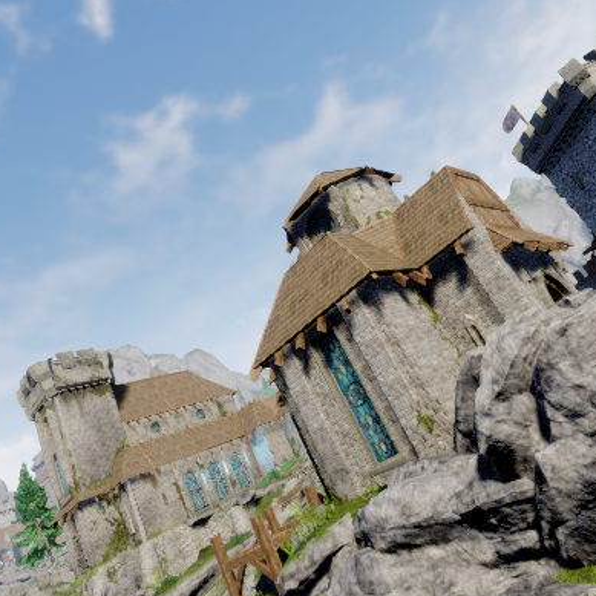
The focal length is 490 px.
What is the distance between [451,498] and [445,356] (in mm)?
5501

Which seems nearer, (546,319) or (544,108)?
(546,319)

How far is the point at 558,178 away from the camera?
42.9m

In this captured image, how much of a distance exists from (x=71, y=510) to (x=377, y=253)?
44.2 metres

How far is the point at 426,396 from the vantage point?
1541cm

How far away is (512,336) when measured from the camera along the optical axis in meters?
11.3

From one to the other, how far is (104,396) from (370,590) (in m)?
46.5

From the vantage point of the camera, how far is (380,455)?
16969 millimetres

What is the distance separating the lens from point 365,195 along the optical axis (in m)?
21.9

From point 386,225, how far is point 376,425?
325 inches

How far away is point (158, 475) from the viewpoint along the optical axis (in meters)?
49.6

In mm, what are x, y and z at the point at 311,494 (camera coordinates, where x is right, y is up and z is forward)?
(566, -8068, 20906)

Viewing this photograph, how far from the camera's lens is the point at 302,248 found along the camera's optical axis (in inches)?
920

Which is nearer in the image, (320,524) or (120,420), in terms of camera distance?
(320,524)

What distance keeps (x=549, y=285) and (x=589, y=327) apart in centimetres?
959

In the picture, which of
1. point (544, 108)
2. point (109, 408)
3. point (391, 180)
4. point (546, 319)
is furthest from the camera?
point (109, 408)

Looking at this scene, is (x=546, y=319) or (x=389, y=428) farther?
(x=389, y=428)

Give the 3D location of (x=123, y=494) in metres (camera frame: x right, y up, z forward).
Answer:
(-16.52, -18.39, 47.74)

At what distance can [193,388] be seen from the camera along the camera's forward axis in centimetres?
6240

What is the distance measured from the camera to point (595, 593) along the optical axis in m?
10.5

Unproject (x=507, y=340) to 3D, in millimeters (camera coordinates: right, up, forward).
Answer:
(4836, -962, 11372)

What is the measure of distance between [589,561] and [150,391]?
54.1m

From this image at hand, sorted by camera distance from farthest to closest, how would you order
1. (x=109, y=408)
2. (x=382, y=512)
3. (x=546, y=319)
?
(x=109, y=408)
(x=382, y=512)
(x=546, y=319)
